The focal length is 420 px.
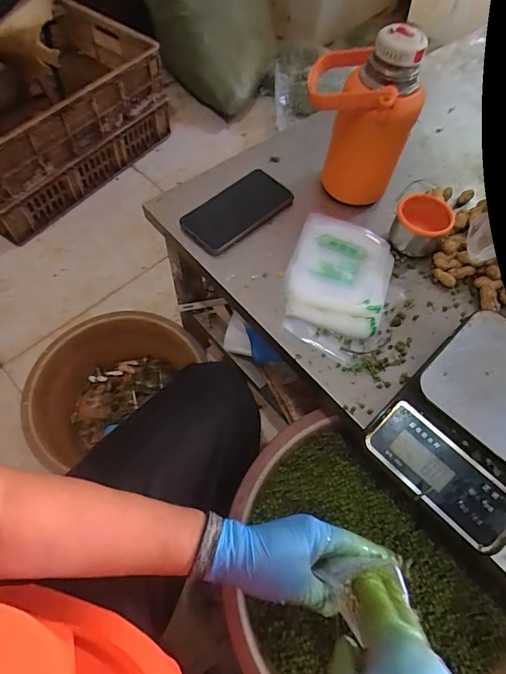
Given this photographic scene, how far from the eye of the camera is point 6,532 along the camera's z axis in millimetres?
304

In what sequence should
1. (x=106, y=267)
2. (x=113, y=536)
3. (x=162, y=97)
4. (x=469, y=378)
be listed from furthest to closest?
(x=162, y=97)
(x=106, y=267)
(x=469, y=378)
(x=113, y=536)

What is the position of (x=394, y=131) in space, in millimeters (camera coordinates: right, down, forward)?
(173, -251, 513)

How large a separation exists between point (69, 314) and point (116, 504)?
812 millimetres

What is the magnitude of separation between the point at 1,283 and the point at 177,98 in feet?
3.336

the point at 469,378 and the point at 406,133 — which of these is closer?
the point at 469,378

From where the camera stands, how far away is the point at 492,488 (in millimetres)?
388

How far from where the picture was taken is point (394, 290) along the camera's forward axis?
539mm

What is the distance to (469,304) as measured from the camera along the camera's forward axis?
53.6 centimetres

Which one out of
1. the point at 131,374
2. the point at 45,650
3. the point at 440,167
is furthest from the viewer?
the point at 131,374

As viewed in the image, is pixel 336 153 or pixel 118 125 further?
pixel 118 125

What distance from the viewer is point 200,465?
0.439 meters

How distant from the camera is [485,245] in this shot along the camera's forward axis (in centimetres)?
49.7

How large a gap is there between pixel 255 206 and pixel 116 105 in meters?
0.818

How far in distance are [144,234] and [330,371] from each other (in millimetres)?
889

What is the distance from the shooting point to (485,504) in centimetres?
38.6

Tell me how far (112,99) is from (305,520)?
1.200 m

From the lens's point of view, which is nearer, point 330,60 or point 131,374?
point 330,60

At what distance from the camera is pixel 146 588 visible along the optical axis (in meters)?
0.436

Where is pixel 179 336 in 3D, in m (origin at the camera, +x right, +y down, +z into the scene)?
(-0.156, -0.001, 0.898)

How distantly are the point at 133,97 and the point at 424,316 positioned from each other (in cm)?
108.7

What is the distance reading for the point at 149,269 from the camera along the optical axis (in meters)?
1.109

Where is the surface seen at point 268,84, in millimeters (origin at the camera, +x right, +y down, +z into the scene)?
(59, -936, 1563)
